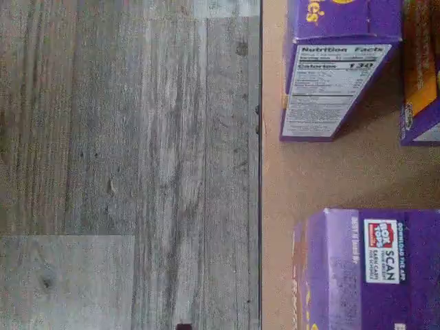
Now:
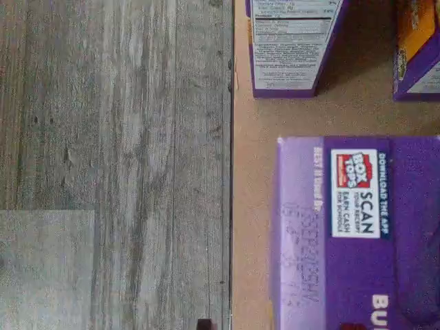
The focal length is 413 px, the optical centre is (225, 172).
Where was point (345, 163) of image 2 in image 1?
[374, 229]
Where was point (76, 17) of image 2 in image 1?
[118, 64]
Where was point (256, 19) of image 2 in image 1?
[292, 95]
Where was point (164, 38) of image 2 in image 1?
[196, 83]
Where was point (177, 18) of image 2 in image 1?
[207, 65]
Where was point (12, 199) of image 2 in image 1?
[60, 224]
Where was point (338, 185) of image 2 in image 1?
[370, 245]
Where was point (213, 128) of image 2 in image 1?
[239, 162]
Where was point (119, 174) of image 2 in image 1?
[156, 204]
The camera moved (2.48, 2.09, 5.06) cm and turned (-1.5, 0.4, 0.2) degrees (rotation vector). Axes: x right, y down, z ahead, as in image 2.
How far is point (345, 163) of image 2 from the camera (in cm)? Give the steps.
In image 1: (374, 229)
Lens distortion: small
Without the rotation = (374, 229) rotated by (1.5, -0.4, -0.2) degrees = (370, 217)
Parallax in y = 217 - 163 = 54 px
Pixels from centre = 217 - 172 = 45 px
Depth = (focal length × move down - pixels from centre × move ahead) / parallax = (413 × 2.09 - 45 × 5.06) / 54 = (863.17 - 227.7) / 54 = 635.47 / 54 = 11.8 cm
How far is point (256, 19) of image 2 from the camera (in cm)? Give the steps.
In image 1: (292, 95)
Lens distortion: small
Without the rotation = (292, 95) rotated by (1.5, -0.4, -0.2) degrees = (289, 84)
Parallax in y = 84 - 19 = 65 px
Pixels from centre = 84 - 172 = -88 px
Depth = (focal length × move down - pixels from centre × move ahead) / parallax = (413 × 2.09 - (-88) × 5.06) / 65 = (863.17 - (-445.28)) / 65 = 1308.45 / 65 = 20.1 cm
